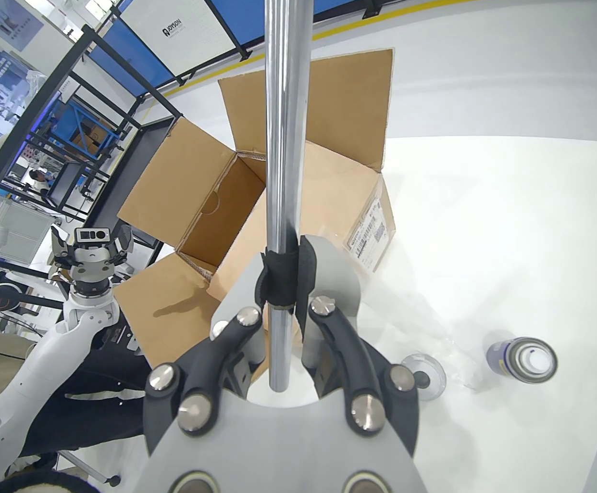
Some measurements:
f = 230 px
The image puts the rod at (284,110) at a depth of 82 mm.
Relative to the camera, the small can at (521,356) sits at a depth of 212 mm.
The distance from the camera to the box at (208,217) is 472 mm.
